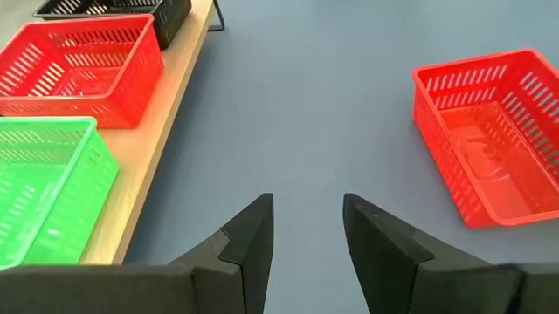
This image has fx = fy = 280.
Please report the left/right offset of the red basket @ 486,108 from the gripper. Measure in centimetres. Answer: right by 20.3 cm
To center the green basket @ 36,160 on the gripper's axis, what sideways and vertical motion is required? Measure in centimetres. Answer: left by 23.2 cm, down by 3.2 cm
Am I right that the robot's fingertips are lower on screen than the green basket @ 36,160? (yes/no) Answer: yes
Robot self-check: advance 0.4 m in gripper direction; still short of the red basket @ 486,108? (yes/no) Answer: no
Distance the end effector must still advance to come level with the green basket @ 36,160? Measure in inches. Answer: 5.5 in
